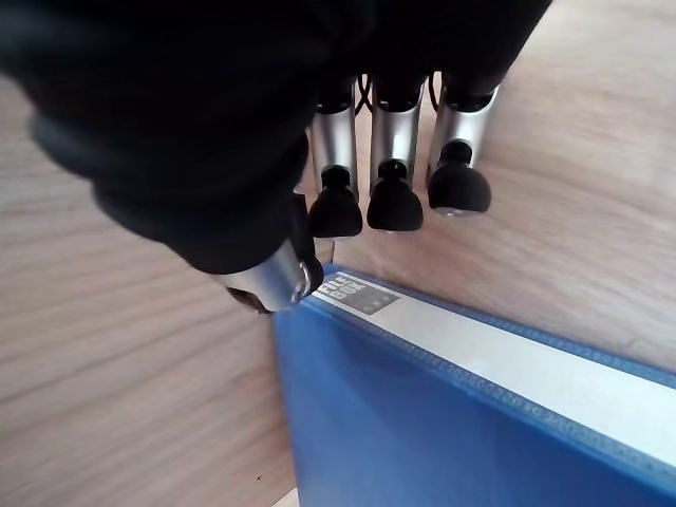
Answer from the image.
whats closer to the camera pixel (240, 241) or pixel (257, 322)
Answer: Pixel (240, 241)
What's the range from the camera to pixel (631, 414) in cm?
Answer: Approx. 9.9 centimetres
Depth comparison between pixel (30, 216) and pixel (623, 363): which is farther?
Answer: Pixel (30, 216)
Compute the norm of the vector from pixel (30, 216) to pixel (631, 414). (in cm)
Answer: Approx. 25.0 centimetres
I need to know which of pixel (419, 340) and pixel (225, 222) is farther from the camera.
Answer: Pixel (419, 340)
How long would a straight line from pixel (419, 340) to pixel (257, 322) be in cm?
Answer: Approx. 15.0 centimetres
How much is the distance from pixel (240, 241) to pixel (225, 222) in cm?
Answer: Approx. 0.7 centimetres
